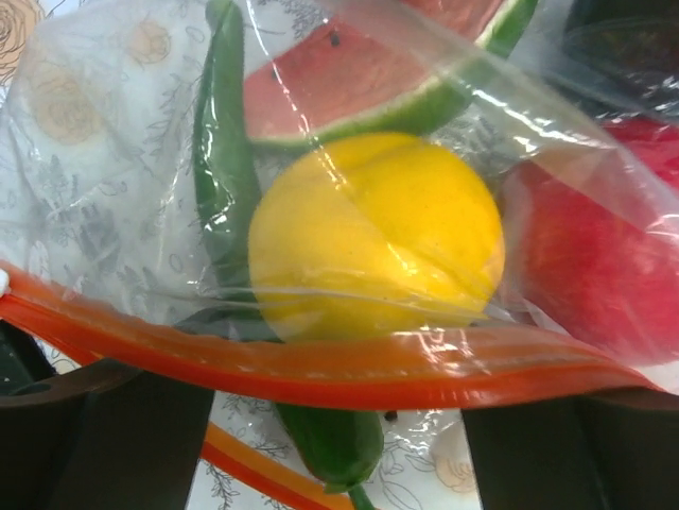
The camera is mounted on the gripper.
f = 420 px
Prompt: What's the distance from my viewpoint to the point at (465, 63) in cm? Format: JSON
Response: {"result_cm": 15.2}

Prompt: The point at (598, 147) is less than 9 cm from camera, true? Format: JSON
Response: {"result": false}

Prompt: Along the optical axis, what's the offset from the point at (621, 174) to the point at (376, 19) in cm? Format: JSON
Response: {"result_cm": 4.1}

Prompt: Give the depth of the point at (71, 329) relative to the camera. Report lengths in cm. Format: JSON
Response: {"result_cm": 10.4}

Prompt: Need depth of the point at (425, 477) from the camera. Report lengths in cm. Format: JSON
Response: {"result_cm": 17.3}

